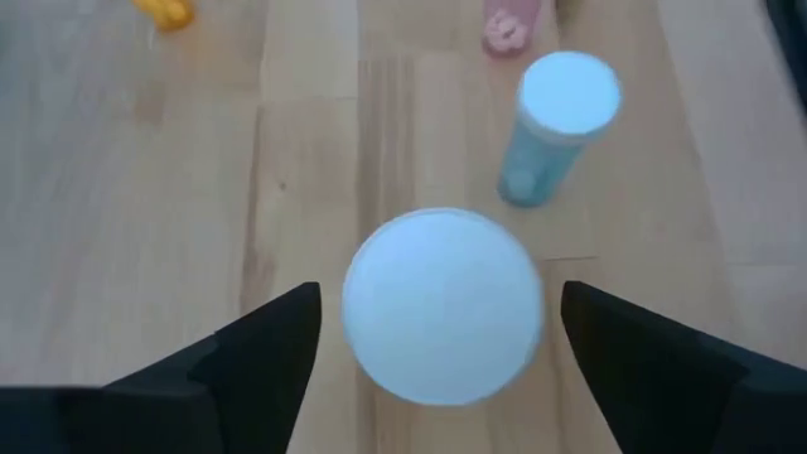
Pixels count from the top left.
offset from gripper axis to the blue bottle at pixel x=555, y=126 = 3 centimetres to the right / 4 centimetres up
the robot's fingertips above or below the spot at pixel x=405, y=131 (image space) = below
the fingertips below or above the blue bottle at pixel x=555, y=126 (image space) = below
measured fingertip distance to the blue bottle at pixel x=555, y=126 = 5 centimetres
